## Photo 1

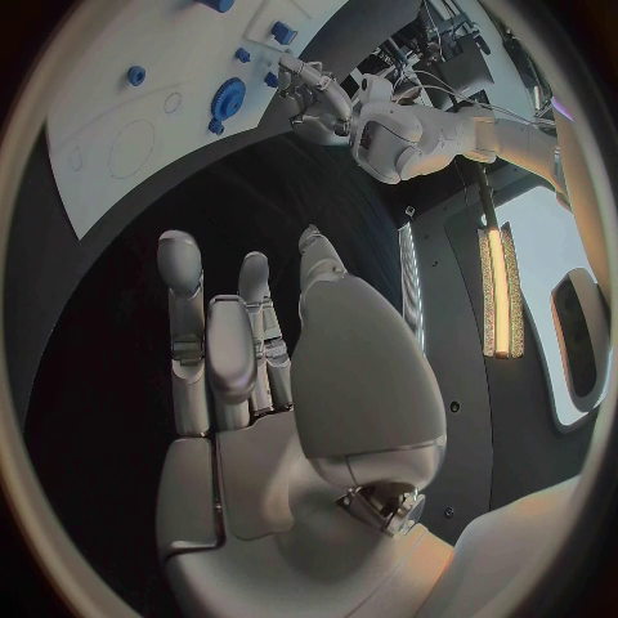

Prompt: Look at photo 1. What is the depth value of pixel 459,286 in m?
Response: 1.26

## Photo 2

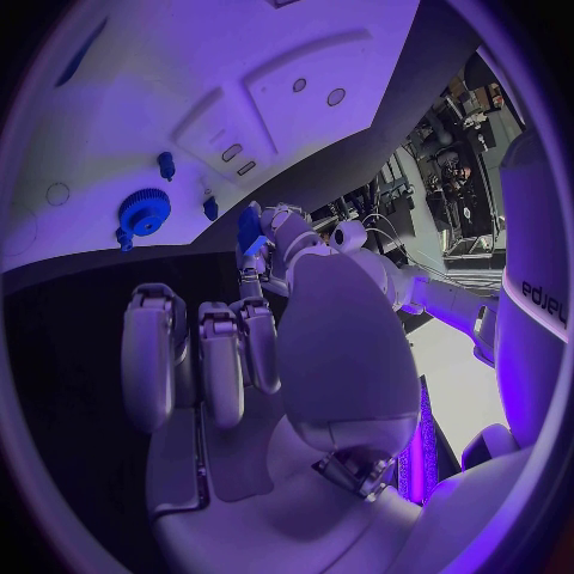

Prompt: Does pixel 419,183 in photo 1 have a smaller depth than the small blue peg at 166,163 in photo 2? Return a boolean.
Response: false

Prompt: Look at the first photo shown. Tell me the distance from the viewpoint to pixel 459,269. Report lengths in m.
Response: 1.33

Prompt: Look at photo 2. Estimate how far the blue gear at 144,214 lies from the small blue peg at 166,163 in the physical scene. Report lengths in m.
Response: 0.06

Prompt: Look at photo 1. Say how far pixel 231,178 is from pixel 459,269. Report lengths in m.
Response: 2.01

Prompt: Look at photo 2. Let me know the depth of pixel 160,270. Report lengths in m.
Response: 0.31

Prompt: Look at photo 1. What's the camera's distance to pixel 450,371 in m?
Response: 1.02

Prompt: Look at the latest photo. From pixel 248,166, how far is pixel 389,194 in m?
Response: 1.45

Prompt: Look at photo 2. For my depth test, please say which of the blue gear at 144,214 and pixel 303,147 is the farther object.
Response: pixel 303,147

